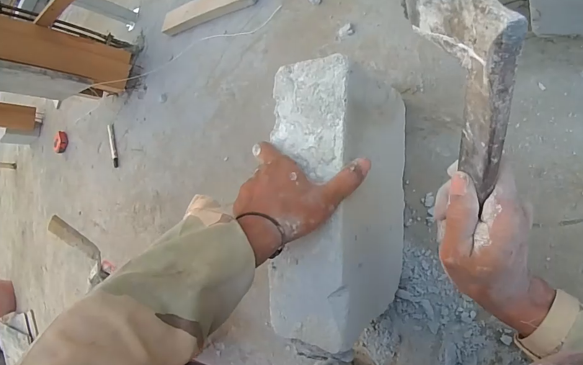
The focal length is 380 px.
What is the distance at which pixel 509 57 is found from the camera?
0.176 m

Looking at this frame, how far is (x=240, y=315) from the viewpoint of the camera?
0.738 meters

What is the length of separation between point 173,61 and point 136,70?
0.189 m

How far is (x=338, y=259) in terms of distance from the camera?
0.392m

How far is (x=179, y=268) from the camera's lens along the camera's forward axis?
0.921 ft

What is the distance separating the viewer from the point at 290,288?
42.4cm

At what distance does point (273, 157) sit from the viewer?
1.360ft

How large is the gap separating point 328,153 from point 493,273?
0.698 feet

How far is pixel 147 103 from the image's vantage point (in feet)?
3.175

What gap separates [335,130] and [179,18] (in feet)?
2.266

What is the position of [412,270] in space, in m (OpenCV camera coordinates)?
(0.178, 0.131, 0.536)

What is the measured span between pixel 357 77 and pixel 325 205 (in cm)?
15.3

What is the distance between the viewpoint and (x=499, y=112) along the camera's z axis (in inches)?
7.85

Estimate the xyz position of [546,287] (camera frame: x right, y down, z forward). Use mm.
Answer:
(221, 92, 272)

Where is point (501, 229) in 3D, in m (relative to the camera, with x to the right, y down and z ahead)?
(0.146, 0.032, 0.237)

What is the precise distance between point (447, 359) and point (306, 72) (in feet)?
1.469

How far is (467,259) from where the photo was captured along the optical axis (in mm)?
256
